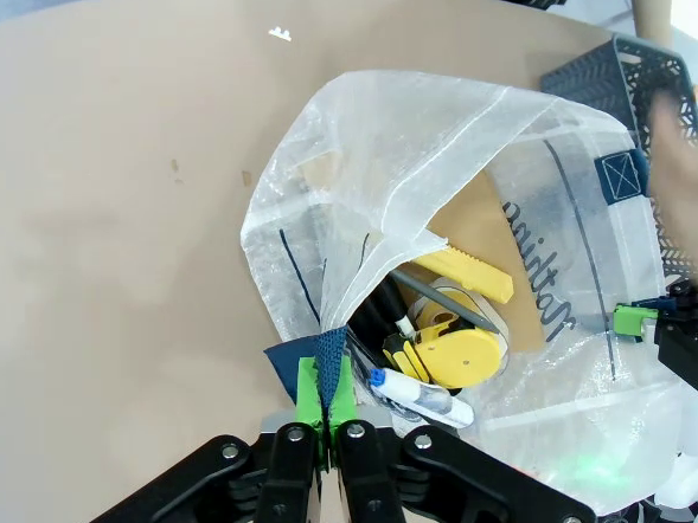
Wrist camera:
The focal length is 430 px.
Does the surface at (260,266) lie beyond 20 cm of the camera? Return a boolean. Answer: True
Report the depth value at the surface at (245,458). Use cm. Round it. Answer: 10
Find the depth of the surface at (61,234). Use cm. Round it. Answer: 29
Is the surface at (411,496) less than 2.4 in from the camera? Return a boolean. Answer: False
